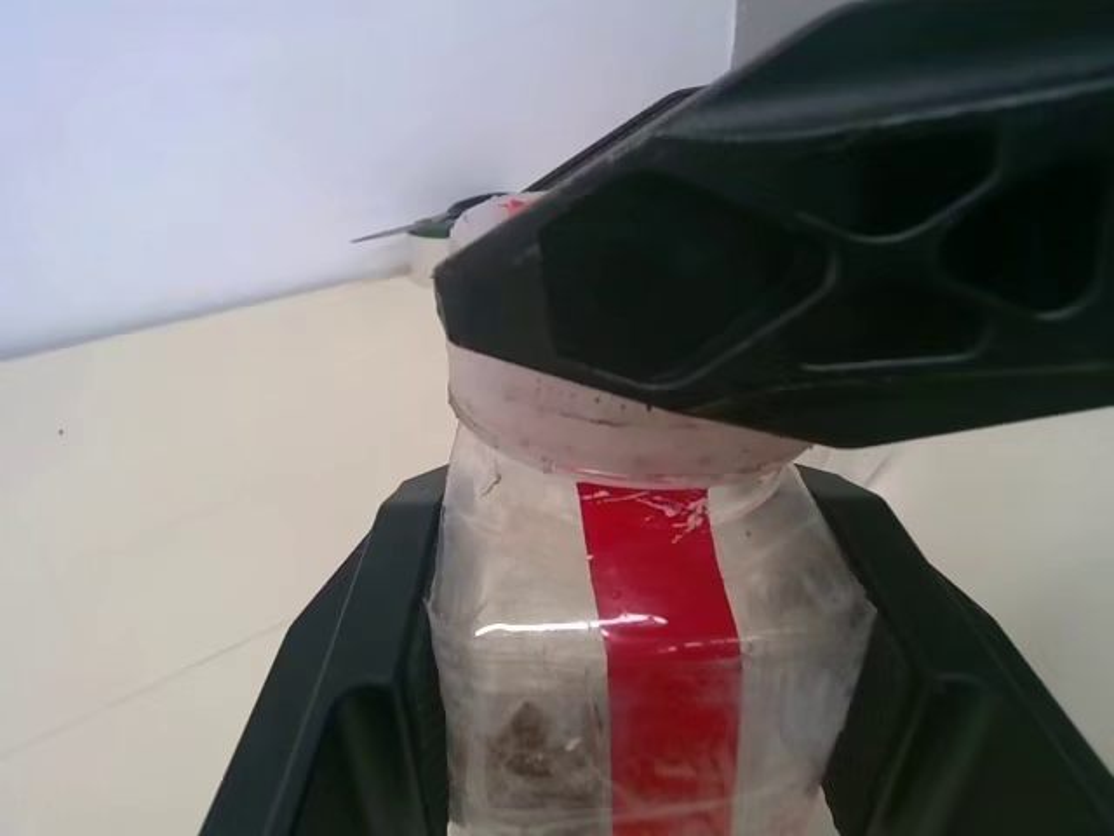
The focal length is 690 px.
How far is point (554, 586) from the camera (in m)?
0.061
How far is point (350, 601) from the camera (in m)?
0.065
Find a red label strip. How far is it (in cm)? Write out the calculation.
Pixel: (671, 636)
Endpoints: (608, 663), (738, 650)
Size in pixels = √((738 - 608)² + (663 - 650)²) = 131 px
Real size ≈ 1.1 cm
Distance = focal length × real size / size in pixels = 690 × 1.1 / 131 = 5.8 cm
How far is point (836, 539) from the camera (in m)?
0.070
